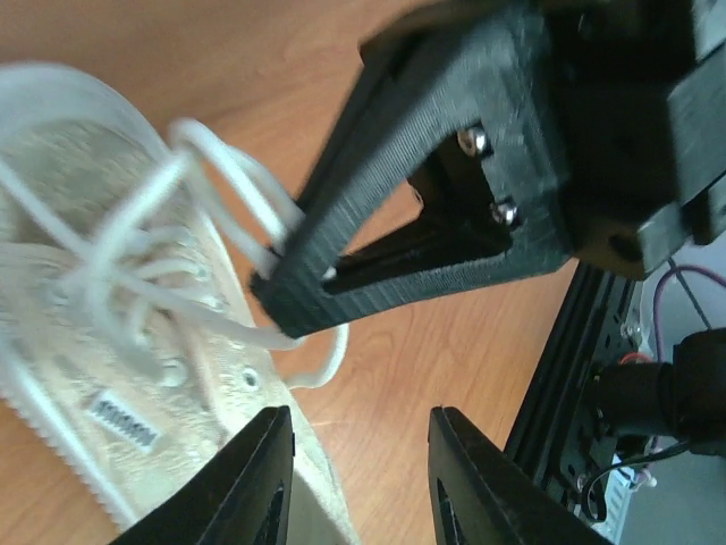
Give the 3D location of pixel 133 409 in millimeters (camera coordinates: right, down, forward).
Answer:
(-76, 46, 149)

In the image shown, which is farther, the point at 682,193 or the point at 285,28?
the point at 285,28

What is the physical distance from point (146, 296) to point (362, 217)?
0.094 metres

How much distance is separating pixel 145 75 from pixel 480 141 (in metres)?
0.212

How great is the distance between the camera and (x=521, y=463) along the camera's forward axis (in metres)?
0.345

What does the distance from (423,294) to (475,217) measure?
0.085ft

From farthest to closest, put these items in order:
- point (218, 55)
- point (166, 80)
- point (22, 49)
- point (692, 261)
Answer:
point (692, 261)
point (218, 55)
point (166, 80)
point (22, 49)

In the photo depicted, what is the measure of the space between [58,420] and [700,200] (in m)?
0.194

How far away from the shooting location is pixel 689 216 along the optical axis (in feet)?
0.320

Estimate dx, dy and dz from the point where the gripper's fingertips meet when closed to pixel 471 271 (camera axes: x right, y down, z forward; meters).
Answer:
(0.028, -0.035, 0.019)

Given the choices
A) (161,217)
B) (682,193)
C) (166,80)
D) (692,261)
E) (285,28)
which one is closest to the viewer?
(682,193)

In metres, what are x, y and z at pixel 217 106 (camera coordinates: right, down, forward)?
(-0.082, -0.098, 0.257)

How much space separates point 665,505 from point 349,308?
0.525 m

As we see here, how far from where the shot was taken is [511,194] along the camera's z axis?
10.5 cm

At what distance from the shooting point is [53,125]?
164 millimetres

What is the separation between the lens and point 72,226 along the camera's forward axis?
16.9 centimetres

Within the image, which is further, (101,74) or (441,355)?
(441,355)

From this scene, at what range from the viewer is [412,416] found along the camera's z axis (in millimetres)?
291

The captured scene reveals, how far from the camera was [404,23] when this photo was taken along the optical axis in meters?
0.119

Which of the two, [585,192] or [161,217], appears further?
[161,217]

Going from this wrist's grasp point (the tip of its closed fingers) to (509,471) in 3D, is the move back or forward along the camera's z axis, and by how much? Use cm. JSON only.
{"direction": "back", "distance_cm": 2.9}

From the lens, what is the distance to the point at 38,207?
152 mm

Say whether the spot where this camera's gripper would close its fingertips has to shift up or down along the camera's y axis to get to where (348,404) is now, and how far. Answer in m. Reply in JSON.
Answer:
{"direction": "down", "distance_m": 0.043}

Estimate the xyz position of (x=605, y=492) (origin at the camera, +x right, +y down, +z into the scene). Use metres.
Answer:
(0.223, 0.197, 0.398)

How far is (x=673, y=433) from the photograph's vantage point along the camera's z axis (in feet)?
1.133

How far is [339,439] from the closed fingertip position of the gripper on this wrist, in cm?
17.2

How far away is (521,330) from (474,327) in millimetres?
60
